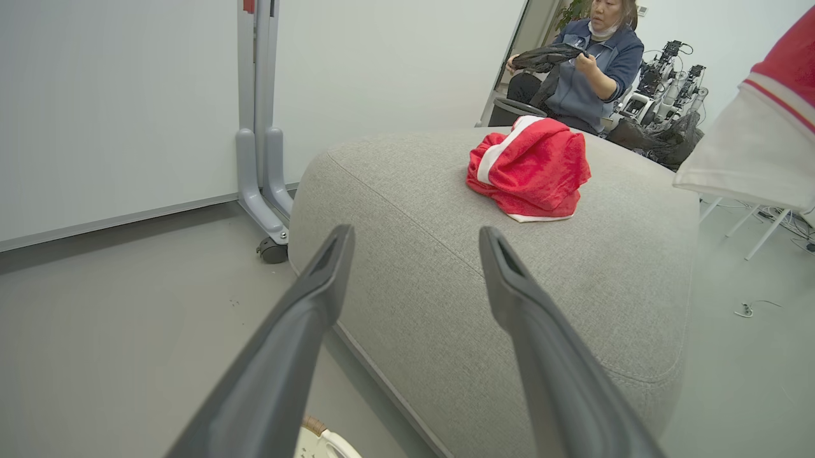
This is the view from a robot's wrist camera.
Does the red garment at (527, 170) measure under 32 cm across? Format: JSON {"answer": true}
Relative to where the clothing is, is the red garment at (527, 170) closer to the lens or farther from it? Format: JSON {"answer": "closer"}
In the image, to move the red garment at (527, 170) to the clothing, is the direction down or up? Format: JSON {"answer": "up"}
